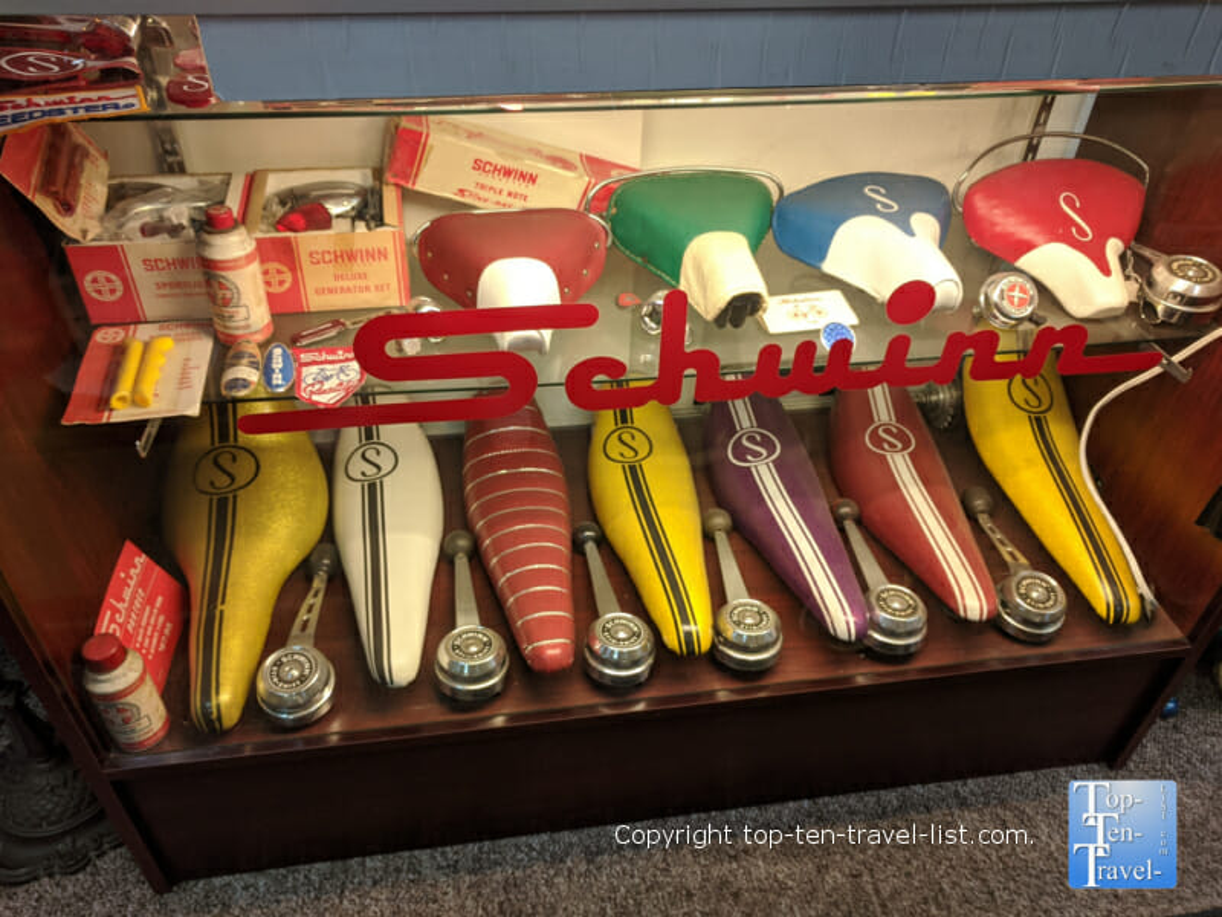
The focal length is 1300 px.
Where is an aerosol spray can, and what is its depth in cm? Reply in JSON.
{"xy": [232, 278], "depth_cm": 138.4}
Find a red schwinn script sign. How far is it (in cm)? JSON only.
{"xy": [666, 375], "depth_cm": 145.5}
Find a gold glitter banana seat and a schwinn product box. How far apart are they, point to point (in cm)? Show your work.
Gold glitter banana seat: at (239, 543), depth ~ 166.1 cm
Schwinn product box: at (489, 164), depth ~ 152.2 cm
Offset across the image ~ 56.2 cm
Depth offset = 166.1 - 152.2 = 13.9 cm
Total distance = sqrt(offset across the image**2 + depth offset**2) = sqrt(56.2**2 + 13.9**2) = 57.9 cm
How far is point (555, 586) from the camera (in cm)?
164.2
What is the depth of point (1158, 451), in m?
1.710
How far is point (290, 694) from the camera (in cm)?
153.2
